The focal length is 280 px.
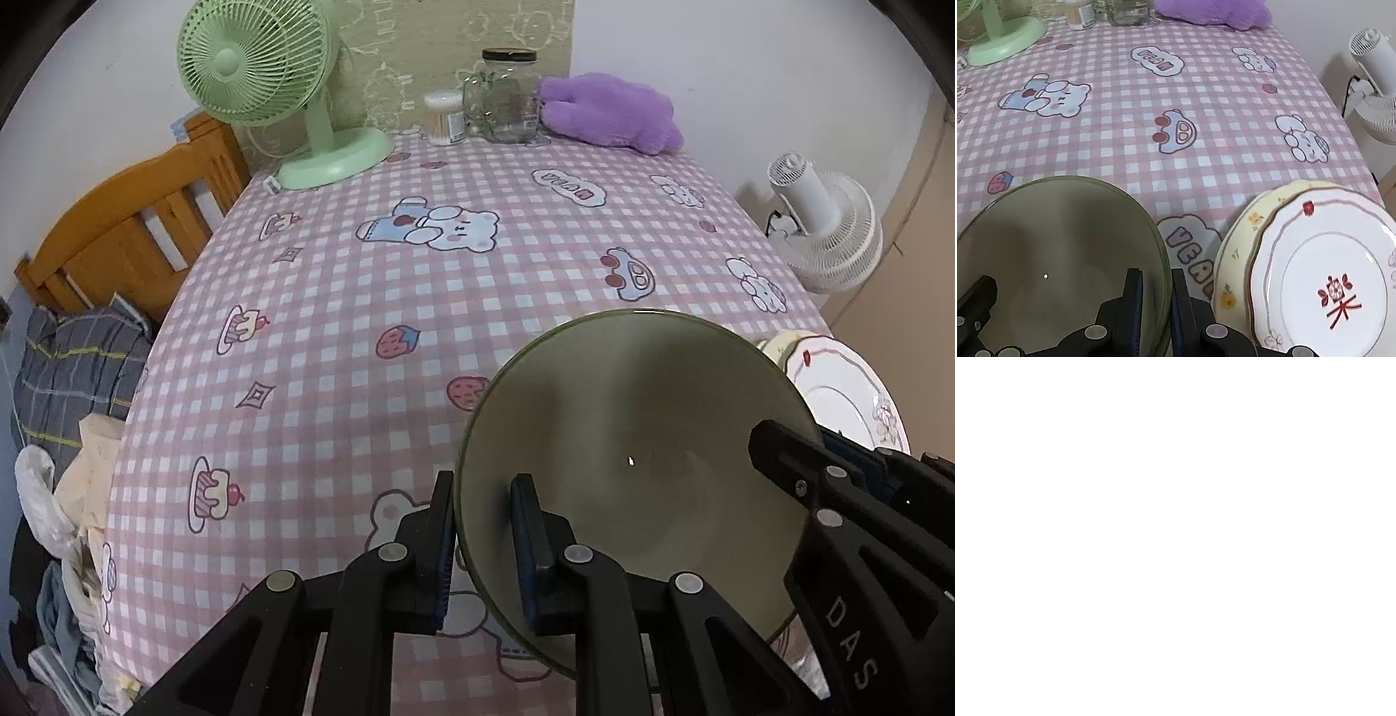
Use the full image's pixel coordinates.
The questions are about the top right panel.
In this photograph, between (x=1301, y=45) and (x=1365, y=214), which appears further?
(x=1301, y=45)

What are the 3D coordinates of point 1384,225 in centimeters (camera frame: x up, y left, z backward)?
(-3.5, -18.4, -19.3)

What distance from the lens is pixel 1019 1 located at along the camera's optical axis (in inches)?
17.33

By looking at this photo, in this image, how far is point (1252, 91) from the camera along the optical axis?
354mm

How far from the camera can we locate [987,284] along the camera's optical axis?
118mm

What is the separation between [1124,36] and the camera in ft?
1.395

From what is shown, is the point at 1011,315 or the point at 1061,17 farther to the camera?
the point at 1061,17

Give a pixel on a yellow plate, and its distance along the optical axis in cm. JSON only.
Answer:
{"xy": [1239, 245], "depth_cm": 18.4}

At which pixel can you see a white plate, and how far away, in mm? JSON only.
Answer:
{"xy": [1335, 286], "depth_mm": 184}

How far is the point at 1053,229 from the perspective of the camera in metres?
0.142

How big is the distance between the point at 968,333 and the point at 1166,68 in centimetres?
37.0

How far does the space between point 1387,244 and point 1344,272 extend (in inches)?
2.06

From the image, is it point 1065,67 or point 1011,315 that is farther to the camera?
point 1065,67

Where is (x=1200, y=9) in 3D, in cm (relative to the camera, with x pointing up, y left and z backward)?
(30.6, -5.0, -43.6)

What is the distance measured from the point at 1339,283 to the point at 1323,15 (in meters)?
0.639

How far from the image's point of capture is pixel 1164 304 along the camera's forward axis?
9.6cm

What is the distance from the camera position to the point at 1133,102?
0.321 m

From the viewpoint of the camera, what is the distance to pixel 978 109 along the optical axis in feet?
1.024

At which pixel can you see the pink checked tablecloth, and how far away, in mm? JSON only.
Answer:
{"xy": [1119, 123], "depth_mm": 300}

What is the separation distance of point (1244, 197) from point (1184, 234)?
0.224 ft
